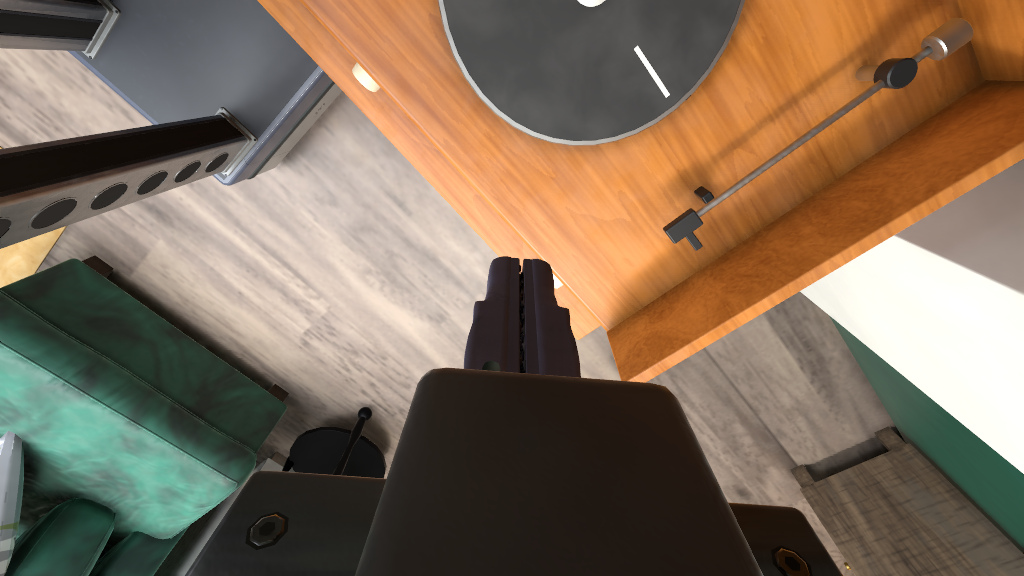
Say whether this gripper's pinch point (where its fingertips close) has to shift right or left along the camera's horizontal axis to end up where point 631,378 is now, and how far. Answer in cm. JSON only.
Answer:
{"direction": "right", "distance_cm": 11.5}

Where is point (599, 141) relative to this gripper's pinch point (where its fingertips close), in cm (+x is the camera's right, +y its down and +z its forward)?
(7.8, -13.1, 22.0)

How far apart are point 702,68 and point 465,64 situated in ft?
0.663

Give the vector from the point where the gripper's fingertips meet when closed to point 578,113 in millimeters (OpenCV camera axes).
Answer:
(57, -152, 207)

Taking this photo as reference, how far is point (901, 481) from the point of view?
5.263ft

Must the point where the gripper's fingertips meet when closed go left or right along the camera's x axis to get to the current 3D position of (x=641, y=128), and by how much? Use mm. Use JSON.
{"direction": "right", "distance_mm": 115}

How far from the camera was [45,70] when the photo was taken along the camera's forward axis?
3.987ft

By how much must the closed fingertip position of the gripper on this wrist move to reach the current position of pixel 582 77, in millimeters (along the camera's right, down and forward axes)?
(58, -177, 194)

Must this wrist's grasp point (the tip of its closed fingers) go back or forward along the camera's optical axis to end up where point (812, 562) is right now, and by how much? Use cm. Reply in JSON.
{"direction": "back", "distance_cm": 11.4}

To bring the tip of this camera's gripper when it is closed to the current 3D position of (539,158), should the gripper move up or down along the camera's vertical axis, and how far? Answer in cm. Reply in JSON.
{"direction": "up", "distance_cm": 12.2}

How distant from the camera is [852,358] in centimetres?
161.1

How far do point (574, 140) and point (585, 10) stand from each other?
10.0cm

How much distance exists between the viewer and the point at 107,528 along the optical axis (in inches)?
54.07

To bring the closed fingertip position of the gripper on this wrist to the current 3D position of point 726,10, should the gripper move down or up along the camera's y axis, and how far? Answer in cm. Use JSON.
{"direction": "up", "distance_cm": 21.9}

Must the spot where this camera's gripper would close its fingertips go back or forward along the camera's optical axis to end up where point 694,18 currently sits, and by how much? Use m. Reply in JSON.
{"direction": "forward", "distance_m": 0.172}

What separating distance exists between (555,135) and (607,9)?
0.340 feet

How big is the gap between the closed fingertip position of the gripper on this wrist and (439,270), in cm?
134.0

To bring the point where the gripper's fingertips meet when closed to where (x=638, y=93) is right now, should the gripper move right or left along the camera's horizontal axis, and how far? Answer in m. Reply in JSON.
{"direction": "right", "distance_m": 0.108}

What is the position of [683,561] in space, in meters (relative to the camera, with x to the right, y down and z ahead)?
(0.013, 0.021, 0.032)

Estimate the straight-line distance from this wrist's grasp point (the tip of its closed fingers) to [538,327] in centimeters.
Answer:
5.2
